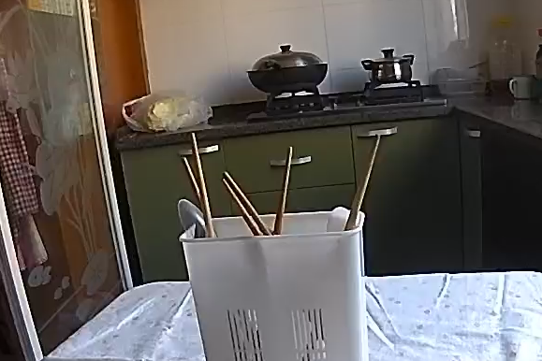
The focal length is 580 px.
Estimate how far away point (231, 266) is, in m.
0.452
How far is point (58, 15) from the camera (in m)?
1.718
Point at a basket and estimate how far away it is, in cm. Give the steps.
Location: (279, 308)
Endpoints: (196, 310), (364, 305)
Size in the image = √((364 − 196)² + (310 − 305)²) = 168 px
Actual size ≈ 13.8 cm
Distance from the camera = focal length × actual size / size in the image = 580 × 13.8 / 168 = 47.6 cm
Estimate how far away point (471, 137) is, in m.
1.860
